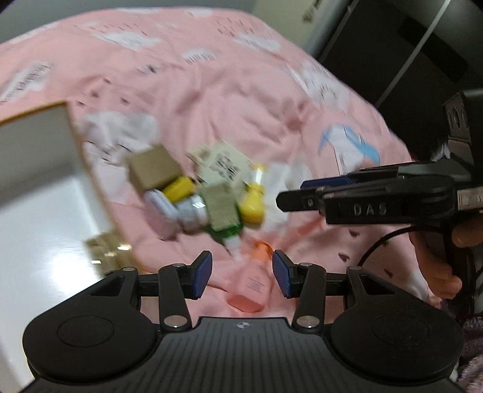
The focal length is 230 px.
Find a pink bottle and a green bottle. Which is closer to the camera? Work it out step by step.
Pink bottle: at (252, 280), depth: about 25.3 cm
Green bottle: at (225, 231), depth: about 29.4 cm
Comparison: 25.3 < 29.4
Closer: pink bottle
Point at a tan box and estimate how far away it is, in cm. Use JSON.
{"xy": [154, 169], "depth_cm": 27.9}
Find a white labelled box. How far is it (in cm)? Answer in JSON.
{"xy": [226, 164], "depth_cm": 32.2}
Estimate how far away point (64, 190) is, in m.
0.24
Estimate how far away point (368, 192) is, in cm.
10.6
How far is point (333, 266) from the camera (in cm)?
23.2
